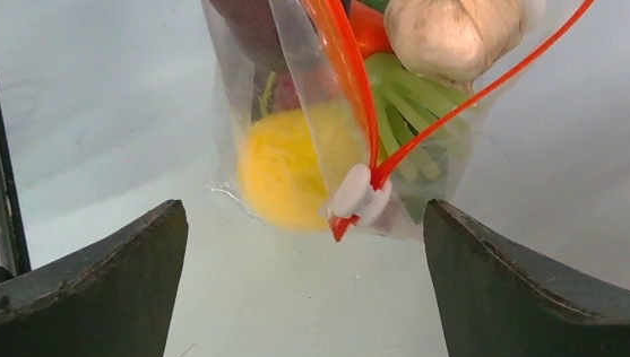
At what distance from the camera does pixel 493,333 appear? 3.8 in
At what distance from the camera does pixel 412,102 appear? 7.1 in
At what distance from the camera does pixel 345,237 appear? 11.9 in
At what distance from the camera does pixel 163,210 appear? 5.2 in
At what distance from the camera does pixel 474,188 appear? 12.7 in
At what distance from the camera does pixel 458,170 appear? 12.5 in
